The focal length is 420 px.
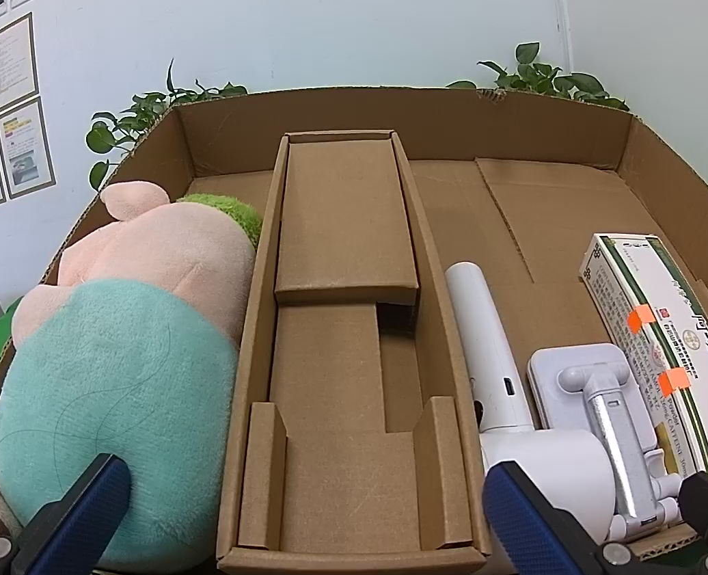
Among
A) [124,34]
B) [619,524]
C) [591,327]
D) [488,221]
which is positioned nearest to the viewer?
[619,524]

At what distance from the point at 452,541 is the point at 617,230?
339 mm

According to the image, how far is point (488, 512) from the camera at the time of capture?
10.3 cm

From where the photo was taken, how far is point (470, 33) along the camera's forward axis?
101.3 cm

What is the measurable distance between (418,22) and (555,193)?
35.78 inches

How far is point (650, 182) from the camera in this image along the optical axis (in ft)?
1.152

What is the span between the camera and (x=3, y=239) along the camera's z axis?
1.235 meters

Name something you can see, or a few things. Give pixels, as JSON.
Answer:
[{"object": "narrow inner box", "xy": [342, 342]}, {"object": "soft toy", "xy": [124, 369]}]

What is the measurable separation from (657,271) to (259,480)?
279 mm

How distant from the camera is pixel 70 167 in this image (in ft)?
3.773

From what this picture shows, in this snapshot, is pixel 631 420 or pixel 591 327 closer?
pixel 631 420

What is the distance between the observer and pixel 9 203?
1.182 metres

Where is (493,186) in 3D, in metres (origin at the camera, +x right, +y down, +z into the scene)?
(0.129, -0.093, 0.366)

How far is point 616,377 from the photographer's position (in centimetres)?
19.1

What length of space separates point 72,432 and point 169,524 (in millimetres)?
40

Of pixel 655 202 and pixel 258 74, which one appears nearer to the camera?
pixel 655 202

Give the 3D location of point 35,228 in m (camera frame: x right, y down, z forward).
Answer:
(-1.155, -0.255, 1.225)

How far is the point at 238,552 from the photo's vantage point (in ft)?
0.310
